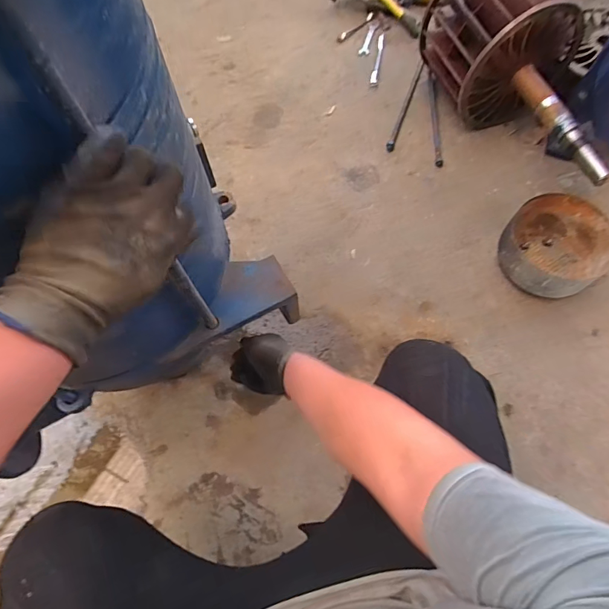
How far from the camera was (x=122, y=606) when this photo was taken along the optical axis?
0.437 meters

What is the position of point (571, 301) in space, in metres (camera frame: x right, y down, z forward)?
(0.719, -0.005, 1.068)

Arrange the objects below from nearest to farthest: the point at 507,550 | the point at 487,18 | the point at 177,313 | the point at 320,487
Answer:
the point at 507,550 < the point at 177,313 < the point at 320,487 < the point at 487,18

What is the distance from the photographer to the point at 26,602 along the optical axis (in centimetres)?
44.3

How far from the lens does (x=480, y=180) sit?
3.971 ft

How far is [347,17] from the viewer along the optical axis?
1.508m

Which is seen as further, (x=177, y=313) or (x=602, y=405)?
(x=602, y=405)

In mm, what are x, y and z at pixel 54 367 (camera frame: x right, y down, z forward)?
(-176, 46, 288)

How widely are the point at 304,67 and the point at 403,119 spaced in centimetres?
39.3

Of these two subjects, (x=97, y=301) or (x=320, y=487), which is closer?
(x=97, y=301)

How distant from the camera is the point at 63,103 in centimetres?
27.0

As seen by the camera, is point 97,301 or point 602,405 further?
point 602,405

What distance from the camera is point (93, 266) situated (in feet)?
0.966

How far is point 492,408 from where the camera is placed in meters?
0.565

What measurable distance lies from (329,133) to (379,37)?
17.87 inches

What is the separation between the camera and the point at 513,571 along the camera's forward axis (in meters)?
0.257

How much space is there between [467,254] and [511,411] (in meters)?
0.430

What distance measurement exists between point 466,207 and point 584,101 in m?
0.418

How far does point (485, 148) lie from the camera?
124.0 centimetres

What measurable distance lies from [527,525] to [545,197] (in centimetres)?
102.3

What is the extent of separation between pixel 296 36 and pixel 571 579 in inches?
66.44

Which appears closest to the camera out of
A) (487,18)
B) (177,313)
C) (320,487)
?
(177,313)

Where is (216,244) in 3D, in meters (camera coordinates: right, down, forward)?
(-0.129, -0.086, 0.608)
